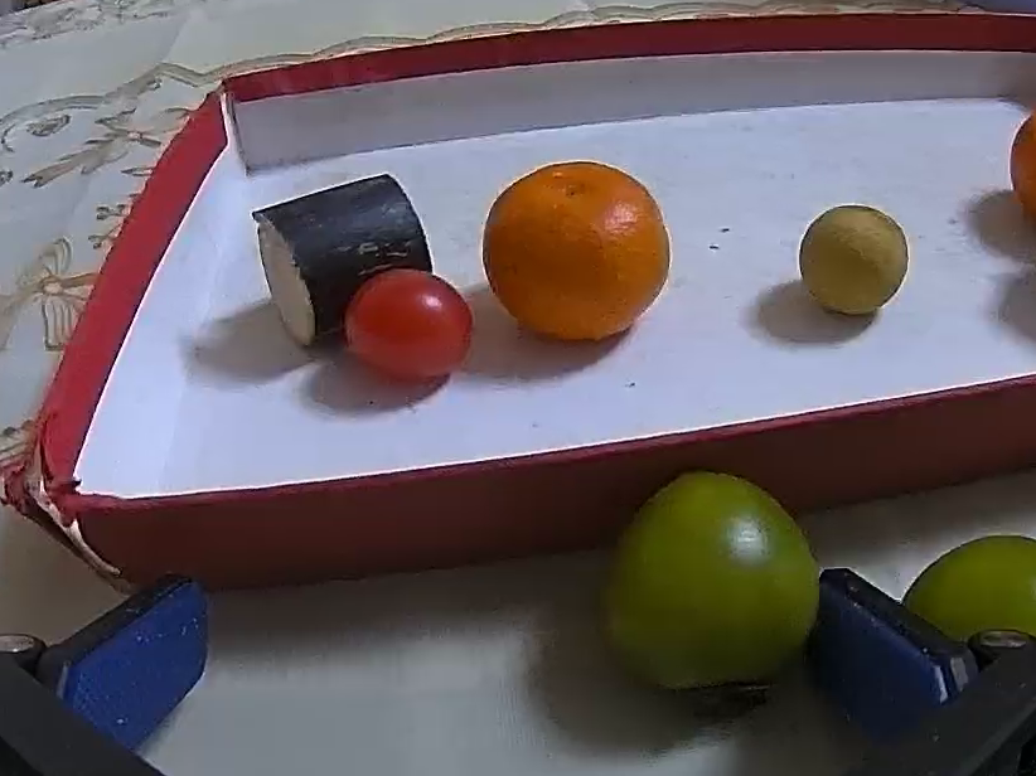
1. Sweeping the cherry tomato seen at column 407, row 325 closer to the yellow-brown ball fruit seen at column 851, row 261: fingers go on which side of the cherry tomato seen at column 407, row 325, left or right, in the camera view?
left
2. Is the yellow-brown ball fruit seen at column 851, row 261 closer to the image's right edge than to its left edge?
yes
